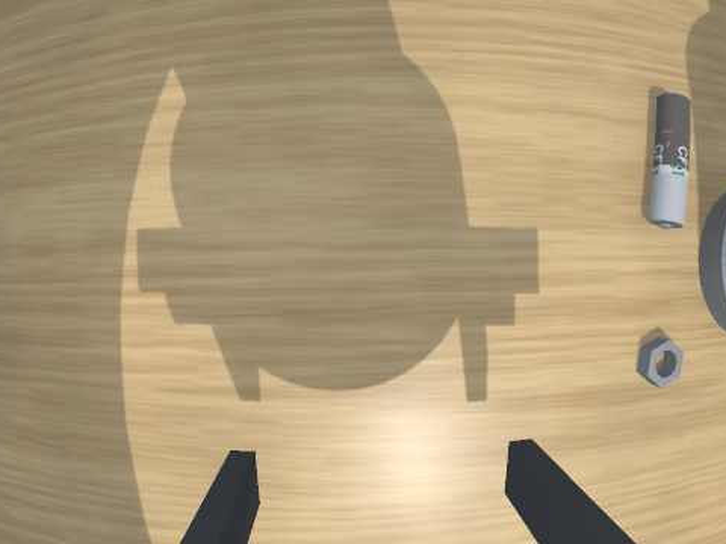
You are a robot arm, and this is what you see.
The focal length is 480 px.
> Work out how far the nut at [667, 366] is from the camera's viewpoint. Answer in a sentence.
That's 6.2 inches.
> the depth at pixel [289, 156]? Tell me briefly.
Approximately 6.2 inches.
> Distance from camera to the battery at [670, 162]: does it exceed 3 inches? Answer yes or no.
yes
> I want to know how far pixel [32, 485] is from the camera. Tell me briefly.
Depth: 6.3 inches.
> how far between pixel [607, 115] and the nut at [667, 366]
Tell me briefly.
Estimated: 3.9 inches.
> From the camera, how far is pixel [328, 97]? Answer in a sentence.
The depth is 6.2 inches.
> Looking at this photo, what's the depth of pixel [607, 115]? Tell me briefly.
6.3 inches.
